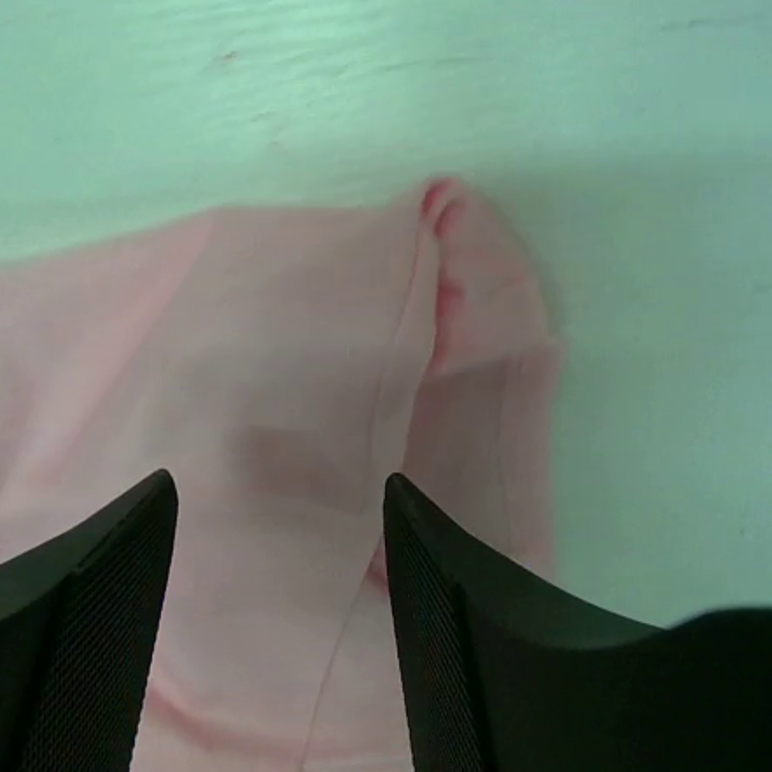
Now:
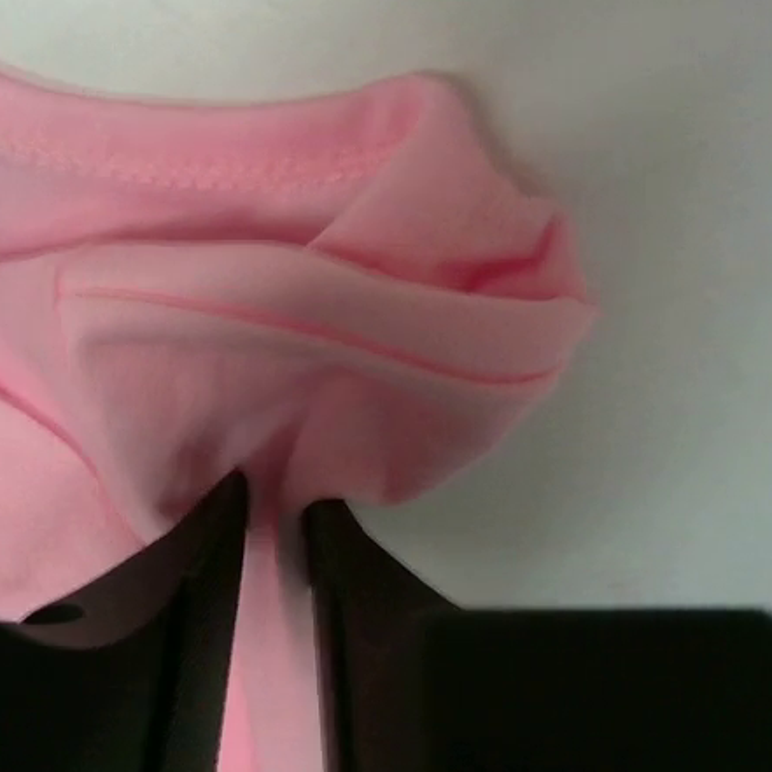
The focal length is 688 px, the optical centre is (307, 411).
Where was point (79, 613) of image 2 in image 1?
on the gripper
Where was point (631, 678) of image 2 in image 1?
on the gripper
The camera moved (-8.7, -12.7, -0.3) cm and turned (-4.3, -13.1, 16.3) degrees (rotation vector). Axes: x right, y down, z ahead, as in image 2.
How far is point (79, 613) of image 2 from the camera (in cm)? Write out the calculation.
Match in image 1: it moves with the camera, so can't triangulate
Depth ≈ 7.5 cm
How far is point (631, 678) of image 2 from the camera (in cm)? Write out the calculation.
Match in image 1: it moves with the camera, so can't triangulate
Depth ≈ 3.1 cm
